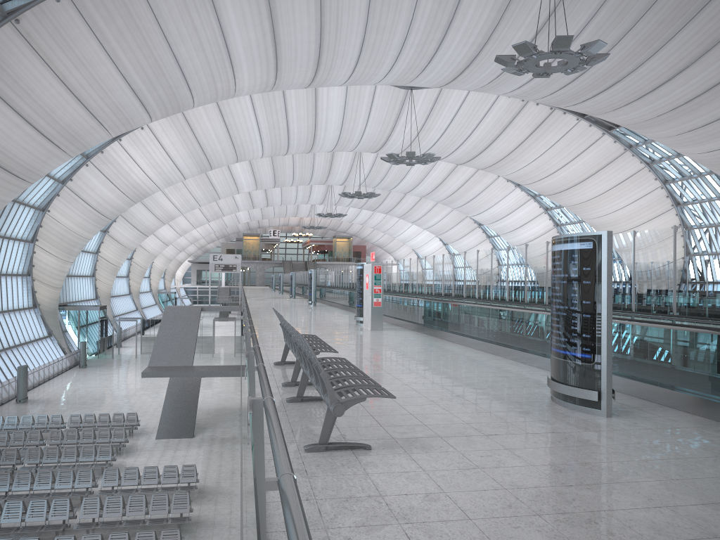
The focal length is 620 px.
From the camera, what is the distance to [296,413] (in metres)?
6.29

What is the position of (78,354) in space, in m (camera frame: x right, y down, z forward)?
(-20.69, 6.23, 45.82)

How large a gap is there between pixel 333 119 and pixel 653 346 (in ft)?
128

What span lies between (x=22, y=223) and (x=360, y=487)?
1580 inches

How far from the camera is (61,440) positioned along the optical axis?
74.5 feet

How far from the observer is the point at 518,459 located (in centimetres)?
476

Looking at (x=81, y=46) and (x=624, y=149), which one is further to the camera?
(x=624, y=149)

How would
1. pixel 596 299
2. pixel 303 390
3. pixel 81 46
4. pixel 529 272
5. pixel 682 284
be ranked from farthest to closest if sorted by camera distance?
1. pixel 81 46
2. pixel 529 272
3. pixel 682 284
4. pixel 303 390
5. pixel 596 299

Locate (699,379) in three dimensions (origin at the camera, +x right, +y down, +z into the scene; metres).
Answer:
(3.56, 1.14, 6.53)

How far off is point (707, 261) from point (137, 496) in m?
13.9

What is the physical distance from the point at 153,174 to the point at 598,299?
137 ft

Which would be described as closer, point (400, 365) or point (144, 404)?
point (400, 365)

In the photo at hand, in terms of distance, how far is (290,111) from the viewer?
42484 millimetres

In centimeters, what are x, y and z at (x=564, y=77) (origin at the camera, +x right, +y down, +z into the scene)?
(1034, -970, 3145)

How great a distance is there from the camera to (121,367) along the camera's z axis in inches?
1736

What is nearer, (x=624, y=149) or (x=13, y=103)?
(x=13, y=103)

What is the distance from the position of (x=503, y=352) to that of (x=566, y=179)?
138 ft

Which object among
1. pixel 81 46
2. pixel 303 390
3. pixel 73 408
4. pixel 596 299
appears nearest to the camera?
pixel 596 299

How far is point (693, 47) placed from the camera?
28360 millimetres

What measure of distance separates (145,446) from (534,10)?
23.8 meters

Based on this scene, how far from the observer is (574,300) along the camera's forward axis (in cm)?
661

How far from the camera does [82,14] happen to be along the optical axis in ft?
73.1

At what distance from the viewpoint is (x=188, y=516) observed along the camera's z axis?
15642mm
